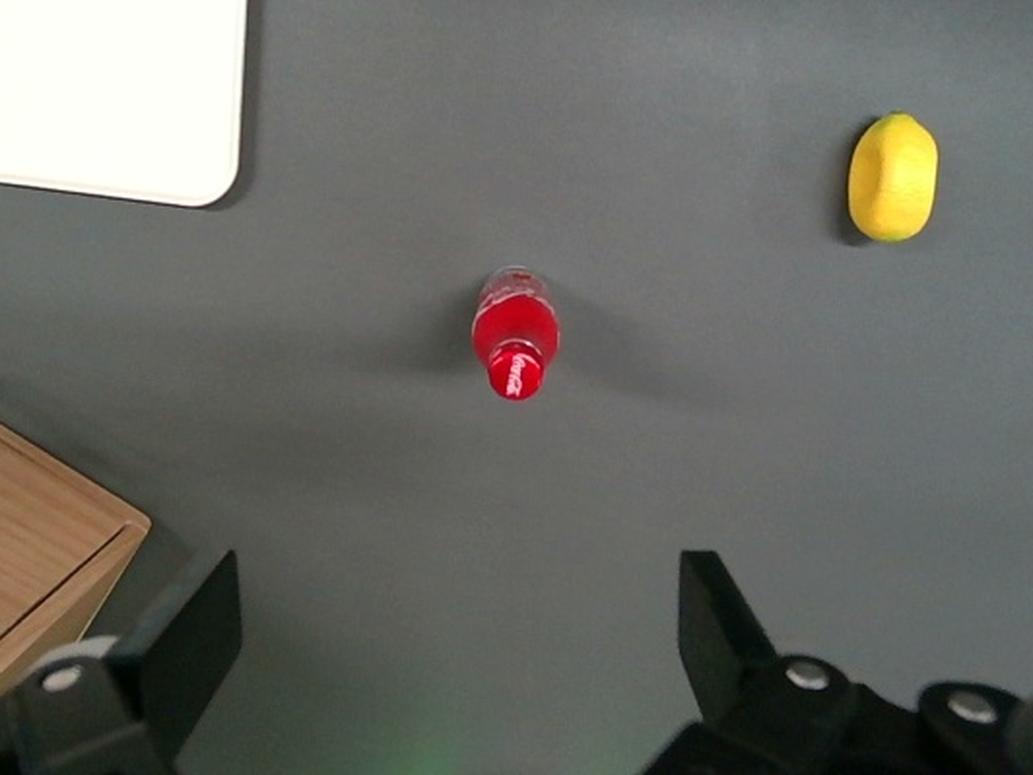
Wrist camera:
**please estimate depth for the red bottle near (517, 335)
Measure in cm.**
About 40.0 centimeters.

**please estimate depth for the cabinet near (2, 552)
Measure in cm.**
About 48.5 centimeters.

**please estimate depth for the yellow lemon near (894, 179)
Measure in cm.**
About 48.6 centimeters.

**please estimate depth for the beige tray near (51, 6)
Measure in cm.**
About 52.0 centimeters.

